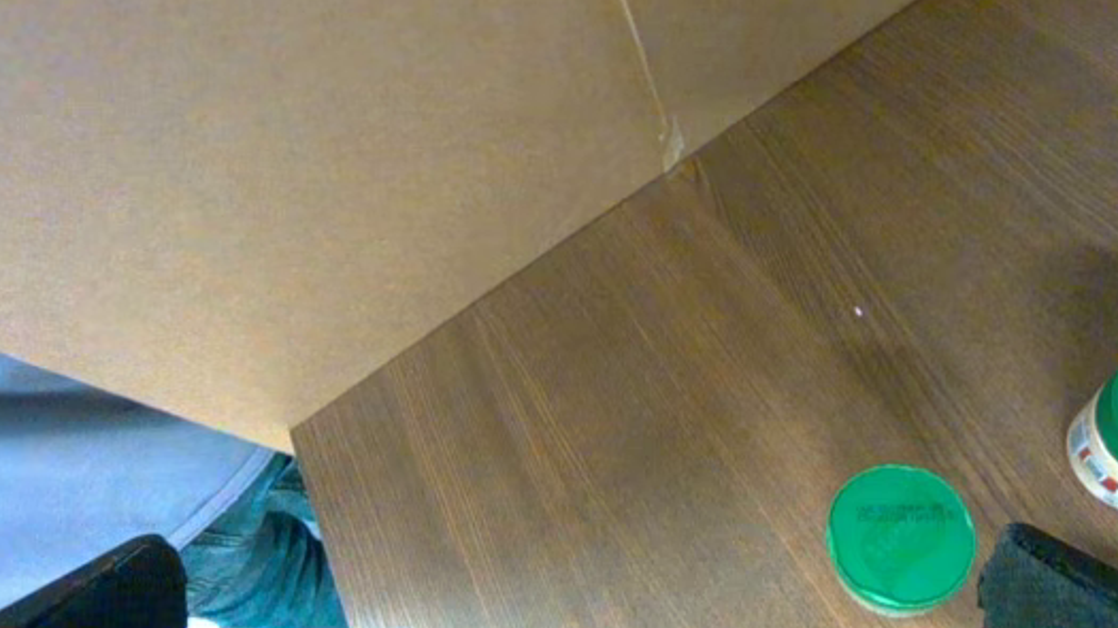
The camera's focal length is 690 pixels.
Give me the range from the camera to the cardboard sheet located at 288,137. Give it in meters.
0.374 m
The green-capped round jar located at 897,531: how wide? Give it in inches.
2.6 in
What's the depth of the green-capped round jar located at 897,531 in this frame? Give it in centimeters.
32.4 cm
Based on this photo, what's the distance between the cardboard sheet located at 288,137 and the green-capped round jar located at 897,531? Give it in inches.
14.7 in
